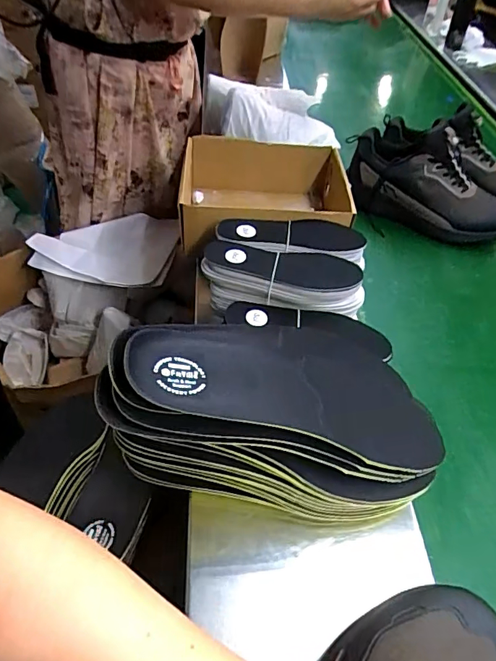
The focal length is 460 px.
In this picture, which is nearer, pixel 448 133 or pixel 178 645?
pixel 178 645

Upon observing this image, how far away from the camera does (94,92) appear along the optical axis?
2.985 ft

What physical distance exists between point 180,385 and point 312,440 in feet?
0.386

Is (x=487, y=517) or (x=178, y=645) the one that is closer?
(x=178, y=645)

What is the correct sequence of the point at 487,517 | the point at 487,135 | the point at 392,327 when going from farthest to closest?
the point at 487,135 → the point at 392,327 → the point at 487,517

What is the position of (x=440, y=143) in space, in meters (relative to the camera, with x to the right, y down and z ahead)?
(0.338, -0.328, 0.803)

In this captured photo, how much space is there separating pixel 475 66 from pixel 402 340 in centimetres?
129.3

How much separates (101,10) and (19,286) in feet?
2.115

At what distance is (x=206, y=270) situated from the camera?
62.7 centimetres

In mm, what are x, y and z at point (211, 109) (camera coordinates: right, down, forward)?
(-71, -436, 902)

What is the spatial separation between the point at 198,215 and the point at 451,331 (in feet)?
1.415

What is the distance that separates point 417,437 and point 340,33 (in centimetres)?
154.8

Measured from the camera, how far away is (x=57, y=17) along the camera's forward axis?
34.49 inches

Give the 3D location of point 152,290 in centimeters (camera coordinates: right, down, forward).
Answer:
(-20.9, -8.9, 100.0)

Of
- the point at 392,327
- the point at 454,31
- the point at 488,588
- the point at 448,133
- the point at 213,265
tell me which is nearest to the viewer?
the point at 488,588

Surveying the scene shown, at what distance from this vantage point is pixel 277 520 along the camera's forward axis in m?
0.486

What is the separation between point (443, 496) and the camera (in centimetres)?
52.8

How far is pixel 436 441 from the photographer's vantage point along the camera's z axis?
0.450 m

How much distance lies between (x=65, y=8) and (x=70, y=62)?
0.280ft

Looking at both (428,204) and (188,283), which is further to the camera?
(188,283)

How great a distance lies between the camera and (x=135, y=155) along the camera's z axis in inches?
42.14

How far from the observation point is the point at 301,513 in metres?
0.470

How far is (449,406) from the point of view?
24.58 inches
